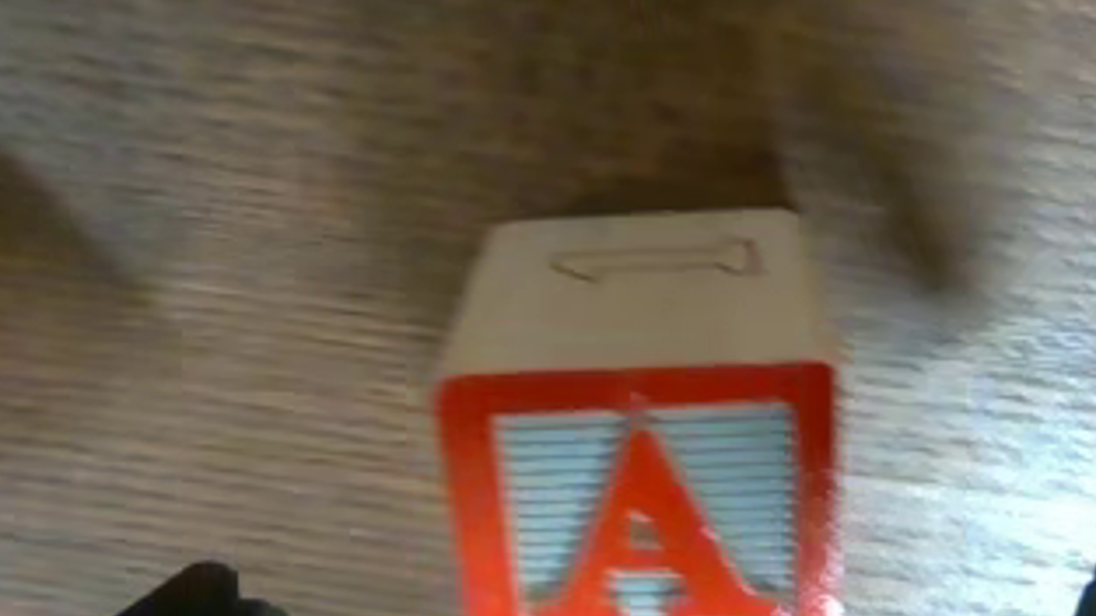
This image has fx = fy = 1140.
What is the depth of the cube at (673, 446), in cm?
8.7
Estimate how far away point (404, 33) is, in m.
0.106
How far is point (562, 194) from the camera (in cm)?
11.1
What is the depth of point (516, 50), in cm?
10.6
